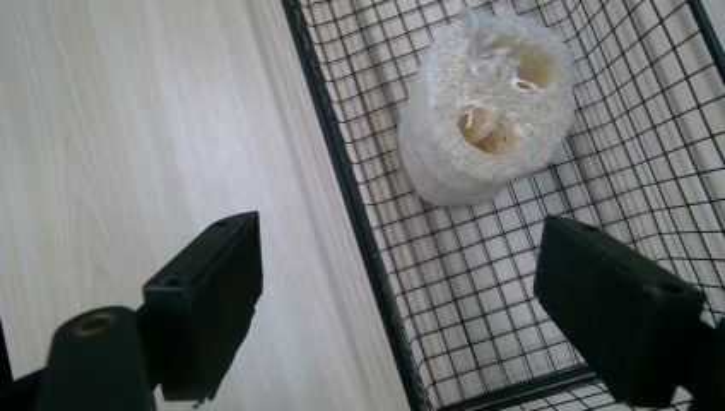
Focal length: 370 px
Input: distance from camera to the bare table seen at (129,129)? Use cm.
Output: Somewhere near 23.7 cm.
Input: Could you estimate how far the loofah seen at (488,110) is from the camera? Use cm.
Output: I'd estimate 13.6 cm.
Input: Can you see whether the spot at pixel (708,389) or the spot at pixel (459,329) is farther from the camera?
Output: The spot at pixel (459,329) is more distant.
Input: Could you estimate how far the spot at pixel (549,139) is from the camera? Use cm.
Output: The depth is 13.8 cm.
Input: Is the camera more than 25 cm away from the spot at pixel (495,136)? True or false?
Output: False
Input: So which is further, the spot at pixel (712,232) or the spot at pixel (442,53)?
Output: That would be the spot at pixel (712,232).
